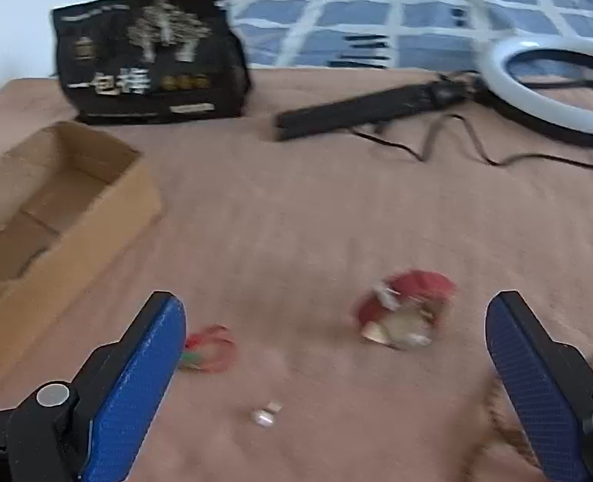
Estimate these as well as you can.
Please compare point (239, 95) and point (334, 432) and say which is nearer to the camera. point (334, 432)
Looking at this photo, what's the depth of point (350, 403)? approximately 27.7 cm
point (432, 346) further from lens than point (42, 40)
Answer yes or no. no
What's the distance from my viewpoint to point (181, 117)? approximately 52.2 cm
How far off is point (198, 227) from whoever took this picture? approximately 40.3 cm
